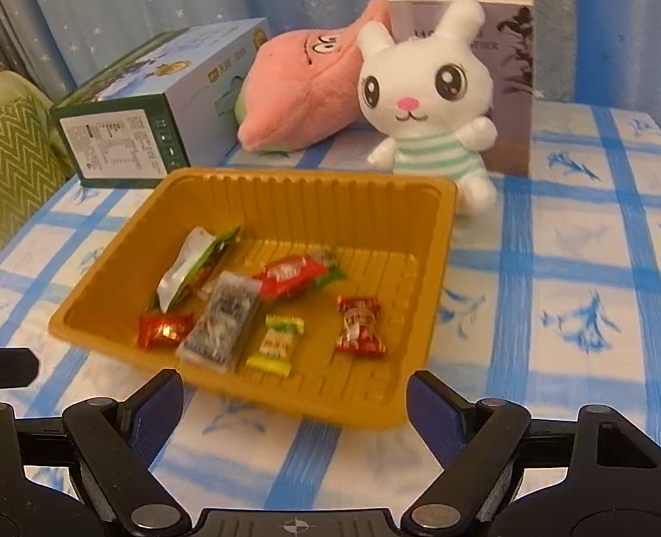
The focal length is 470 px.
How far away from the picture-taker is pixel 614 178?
0.433 metres

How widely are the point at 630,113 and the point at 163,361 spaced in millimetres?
621

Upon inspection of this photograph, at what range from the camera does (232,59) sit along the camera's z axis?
0.559m

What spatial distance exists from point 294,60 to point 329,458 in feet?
1.324

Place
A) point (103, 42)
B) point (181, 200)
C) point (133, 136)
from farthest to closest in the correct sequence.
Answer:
point (103, 42) → point (133, 136) → point (181, 200)

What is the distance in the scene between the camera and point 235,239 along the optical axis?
1.485ft

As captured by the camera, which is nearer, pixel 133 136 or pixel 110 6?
pixel 133 136

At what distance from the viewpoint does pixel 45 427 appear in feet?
0.258

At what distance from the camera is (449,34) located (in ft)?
1.162

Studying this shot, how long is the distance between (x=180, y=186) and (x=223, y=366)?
0.645 ft

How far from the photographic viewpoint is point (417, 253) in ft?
1.297

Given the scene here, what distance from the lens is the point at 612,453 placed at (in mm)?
76

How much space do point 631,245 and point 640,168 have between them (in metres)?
0.138

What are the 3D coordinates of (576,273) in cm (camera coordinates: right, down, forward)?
(20.3, 0.5, 35.7)

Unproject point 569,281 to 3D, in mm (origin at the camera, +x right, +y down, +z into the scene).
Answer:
(194, 11, 354)

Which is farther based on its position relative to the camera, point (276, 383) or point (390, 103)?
point (390, 103)

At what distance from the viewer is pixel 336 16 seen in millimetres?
677

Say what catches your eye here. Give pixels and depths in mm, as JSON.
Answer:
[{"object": "white bunny plush", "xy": [431, 98], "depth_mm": 359}, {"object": "golden plastic tray", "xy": [310, 177], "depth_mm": 398}, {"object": "green box", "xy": [131, 129], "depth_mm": 495}, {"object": "grey box", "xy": [514, 91], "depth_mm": 399}, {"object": "grey sachet", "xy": [223, 324], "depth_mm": 350}, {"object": "white-green packet", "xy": [195, 270], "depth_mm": 397}]
